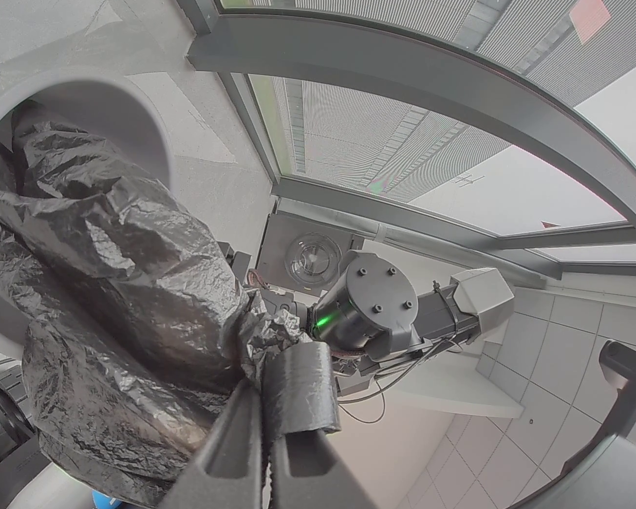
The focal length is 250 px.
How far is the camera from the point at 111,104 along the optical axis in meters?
0.127

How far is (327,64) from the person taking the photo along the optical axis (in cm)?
44.9

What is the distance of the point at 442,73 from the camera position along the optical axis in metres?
0.465

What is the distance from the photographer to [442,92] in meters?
0.467

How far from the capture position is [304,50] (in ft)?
1.460

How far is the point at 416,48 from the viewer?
1.506 ft

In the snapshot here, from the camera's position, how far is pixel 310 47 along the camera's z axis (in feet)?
1.462

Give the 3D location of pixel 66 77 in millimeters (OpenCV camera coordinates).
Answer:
(-133, -100, 75)

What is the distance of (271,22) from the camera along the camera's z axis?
1.433 ft

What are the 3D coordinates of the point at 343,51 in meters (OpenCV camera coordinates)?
(0.074, -0.427, 0.450)

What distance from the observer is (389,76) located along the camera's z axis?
45.9cm

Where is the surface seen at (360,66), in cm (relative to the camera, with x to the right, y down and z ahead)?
(10.5, -38.5, 45.4)
